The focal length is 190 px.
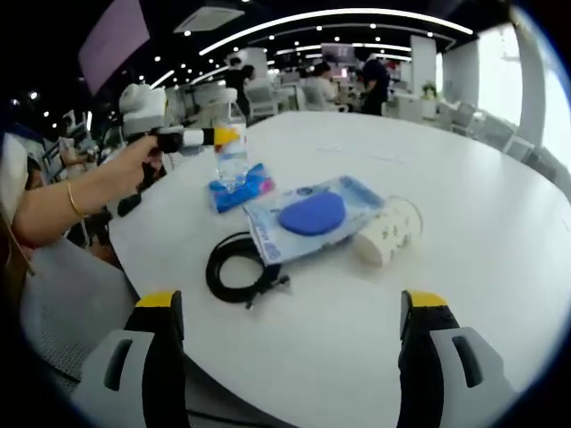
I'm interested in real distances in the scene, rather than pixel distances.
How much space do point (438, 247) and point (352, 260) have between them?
145 mm

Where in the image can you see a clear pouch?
[279,245]

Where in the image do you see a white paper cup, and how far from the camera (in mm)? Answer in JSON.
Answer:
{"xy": [386, 232], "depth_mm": 198}

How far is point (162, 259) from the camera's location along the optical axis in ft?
0.91

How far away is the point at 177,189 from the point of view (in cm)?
47.6

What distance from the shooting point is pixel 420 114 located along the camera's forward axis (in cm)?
201.3

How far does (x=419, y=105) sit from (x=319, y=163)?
282.7cm

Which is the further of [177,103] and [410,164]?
[177,103]

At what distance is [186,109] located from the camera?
4.11 m

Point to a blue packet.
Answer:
(239, 191)

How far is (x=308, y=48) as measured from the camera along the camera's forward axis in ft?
12.04

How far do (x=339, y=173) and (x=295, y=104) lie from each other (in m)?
3.41

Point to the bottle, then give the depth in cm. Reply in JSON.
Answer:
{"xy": [230, 157], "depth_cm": 29.2}

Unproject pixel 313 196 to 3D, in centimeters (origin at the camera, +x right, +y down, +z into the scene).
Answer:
(4.6, -2.9, 31.0)

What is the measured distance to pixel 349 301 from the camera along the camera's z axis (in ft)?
0.63

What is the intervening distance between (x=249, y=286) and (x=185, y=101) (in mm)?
5591

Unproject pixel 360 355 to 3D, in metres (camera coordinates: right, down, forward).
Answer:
(0.075, 0.143, 0.142)

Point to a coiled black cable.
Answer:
(237,269)

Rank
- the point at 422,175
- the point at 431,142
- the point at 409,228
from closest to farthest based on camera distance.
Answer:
1. the point at 409,228
2. the point at 422,175
3. the point at 431,142

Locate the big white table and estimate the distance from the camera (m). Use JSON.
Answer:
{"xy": [429, 169], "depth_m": 0.384}

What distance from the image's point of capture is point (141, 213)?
410 mm

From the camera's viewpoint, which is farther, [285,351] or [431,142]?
[431,142]

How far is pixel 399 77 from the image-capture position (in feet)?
11.15
